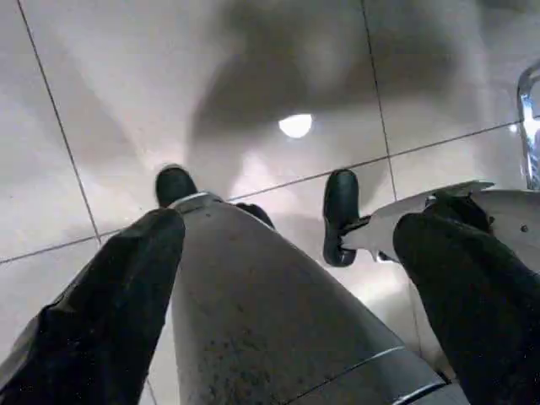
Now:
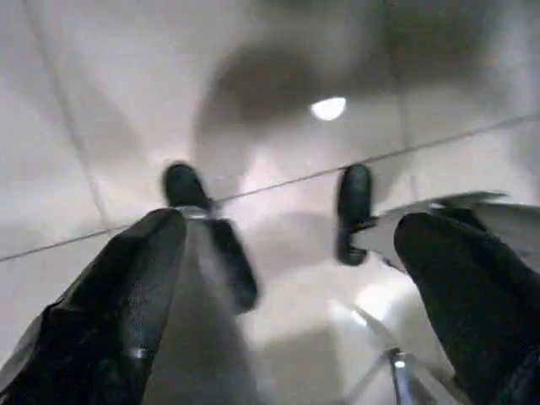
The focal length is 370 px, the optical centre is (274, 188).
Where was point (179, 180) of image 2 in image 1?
[171, 183]
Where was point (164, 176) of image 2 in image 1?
[157, 180]
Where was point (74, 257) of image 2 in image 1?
[61, 265]
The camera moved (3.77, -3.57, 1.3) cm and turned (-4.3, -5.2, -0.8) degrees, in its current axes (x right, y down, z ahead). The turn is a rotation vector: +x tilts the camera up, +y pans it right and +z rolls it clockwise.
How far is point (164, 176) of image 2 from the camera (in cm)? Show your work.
Same point in image 1: (157, 180)
Lens distortion: small
With the camera's turn undone = (157, 180) rotated by (4.3, 5.2, 0.8) degrees = (193, 151)
Shift in x = 193 - 164 = 29 px
Pixels from centre = 193 - 274 = -81 px
Depth = (focal length × move right - pixels from centre × move ahead) / shift = (370 × 3.77 - (-81) × 1.3) / 29 = (1394.9 - (-105.3)) / 29 = 1500.2 / 29 = 51.7 cm
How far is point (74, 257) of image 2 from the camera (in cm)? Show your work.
Same point in image 1: (61, 265)
Lens distortion: small
With the camera's turn undone = (61, 265) rotated by (4.3, 5.2, 0.8) degrees = (105, 231)
Shift in x = 105 - 74 = 31 px
Pixels from centre = 105 - 274 = -169 px
Depth = (focal length × move right - pixels from centre × move ahead) / shift = (370 × 3.77 - (-169) × 1.3) / 31 = (1394.9 - (-219.7)) / 31 = 1614.6 / 31 = 52.1 cm
